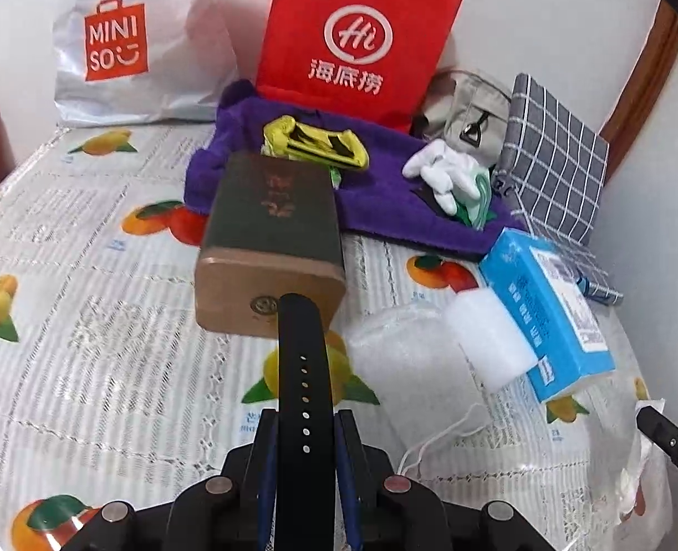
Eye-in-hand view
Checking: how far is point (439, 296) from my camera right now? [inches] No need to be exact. Depth: 11in.
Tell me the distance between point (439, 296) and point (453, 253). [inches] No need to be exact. 3in or so.
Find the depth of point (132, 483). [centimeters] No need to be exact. It's roughly 12cm from the lens.
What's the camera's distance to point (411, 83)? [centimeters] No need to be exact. 41cm, roughly.
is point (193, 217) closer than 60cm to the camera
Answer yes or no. yes
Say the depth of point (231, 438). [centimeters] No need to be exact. I'd estimate 16cm.
